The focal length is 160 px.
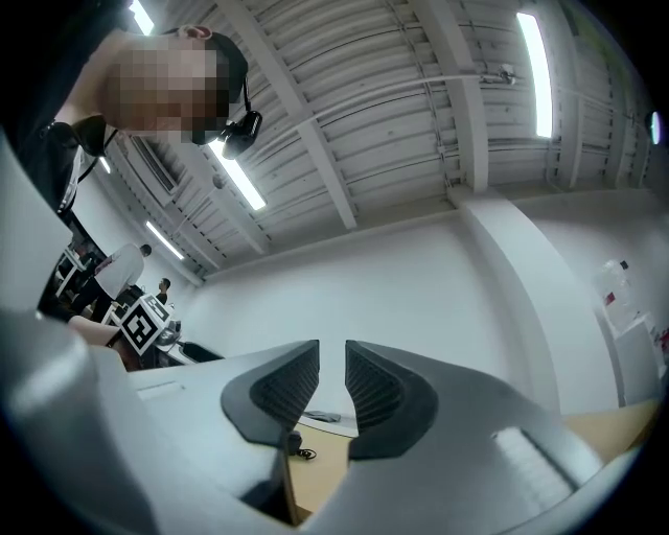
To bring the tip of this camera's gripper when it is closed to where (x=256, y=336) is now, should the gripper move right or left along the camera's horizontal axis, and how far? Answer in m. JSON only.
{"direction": "left", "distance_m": 0.927}

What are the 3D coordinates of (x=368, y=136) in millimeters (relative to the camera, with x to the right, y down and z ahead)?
(370, -1428, 1444)

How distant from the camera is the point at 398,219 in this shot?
1.801 meters

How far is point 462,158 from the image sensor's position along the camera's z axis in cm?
130.8

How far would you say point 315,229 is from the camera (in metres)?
2.473

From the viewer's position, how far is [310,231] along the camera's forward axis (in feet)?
8.186

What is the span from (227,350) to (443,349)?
239.8cm

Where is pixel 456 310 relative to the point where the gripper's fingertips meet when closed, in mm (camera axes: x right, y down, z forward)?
(924, 294, 892)

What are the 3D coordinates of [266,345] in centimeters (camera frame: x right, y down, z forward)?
(-75.7, 88.3, 154.4)

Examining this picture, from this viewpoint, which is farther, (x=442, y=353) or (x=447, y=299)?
(x=447, y=299)

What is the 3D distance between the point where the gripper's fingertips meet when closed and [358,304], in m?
1.373

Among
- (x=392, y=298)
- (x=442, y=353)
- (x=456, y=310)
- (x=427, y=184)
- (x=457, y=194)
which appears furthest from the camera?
(x=427, y=184)

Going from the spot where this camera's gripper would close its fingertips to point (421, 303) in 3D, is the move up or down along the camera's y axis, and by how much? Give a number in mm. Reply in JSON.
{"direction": "down", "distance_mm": 260}

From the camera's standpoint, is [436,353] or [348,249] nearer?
[436,353]

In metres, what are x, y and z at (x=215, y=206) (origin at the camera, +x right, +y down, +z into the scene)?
(-2.138, -1.055, 2.344)

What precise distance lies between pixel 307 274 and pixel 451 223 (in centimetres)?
184.2

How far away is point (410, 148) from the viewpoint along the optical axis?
1.455 metres

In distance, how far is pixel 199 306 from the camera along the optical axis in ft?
9.402

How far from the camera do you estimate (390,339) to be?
3.624ft

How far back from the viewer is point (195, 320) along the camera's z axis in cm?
258.3

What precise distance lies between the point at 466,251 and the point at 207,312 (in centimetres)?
412.0

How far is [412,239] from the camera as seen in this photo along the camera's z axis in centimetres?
163.9

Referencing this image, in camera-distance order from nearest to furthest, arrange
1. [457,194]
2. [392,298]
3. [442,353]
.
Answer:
1. [442,353]
2. [392,298]
3. [457,194]

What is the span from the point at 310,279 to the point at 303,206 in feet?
3.570

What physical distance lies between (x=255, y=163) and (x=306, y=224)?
1153 millimetres

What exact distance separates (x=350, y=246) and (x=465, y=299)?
138.8cm

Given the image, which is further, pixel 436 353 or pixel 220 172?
pixel 220 172
